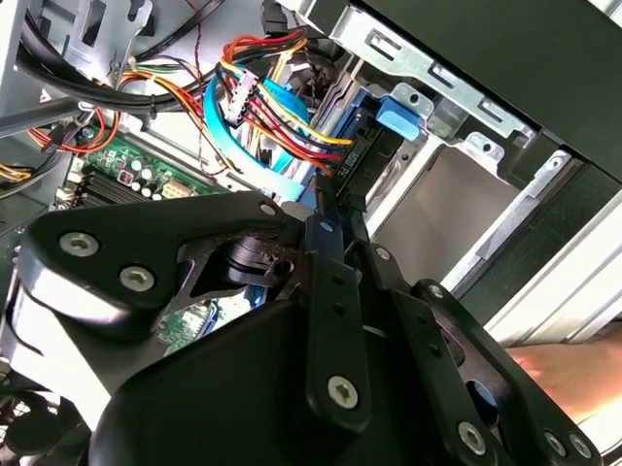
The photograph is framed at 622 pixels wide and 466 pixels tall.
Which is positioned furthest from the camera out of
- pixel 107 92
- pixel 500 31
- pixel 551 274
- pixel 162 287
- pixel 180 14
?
pixel 551 274

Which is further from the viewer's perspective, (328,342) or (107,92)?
(107,92)

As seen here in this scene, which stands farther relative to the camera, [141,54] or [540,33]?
[141,54]

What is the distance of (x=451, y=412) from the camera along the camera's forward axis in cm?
6.9

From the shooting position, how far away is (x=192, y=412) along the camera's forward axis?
0.187 feet

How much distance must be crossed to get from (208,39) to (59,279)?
0.877 feet

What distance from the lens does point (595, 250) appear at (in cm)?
35.8

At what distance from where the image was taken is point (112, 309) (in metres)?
0.06

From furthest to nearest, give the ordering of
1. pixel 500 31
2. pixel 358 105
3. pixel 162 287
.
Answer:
1. pixel 358 105
2. pixel 500 31
3. pixel 162 287

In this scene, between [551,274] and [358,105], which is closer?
[358,105]

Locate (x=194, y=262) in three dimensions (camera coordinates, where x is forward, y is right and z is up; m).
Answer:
(0.093, -0.028, -0.008)

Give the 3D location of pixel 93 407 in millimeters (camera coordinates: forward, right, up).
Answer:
(65, -37, -30)

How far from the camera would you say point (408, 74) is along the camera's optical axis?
13.5cm

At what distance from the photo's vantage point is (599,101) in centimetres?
13.3

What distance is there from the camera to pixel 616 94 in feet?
0.43

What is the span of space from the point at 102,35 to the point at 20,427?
306mm

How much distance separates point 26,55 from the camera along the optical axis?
183mm

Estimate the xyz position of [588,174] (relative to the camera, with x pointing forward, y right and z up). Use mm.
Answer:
(144, 106, 22)

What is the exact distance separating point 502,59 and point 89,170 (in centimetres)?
30.6

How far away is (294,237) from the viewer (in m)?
0.12

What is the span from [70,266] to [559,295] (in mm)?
432

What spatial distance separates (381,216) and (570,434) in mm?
108

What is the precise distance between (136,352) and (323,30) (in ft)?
0.38
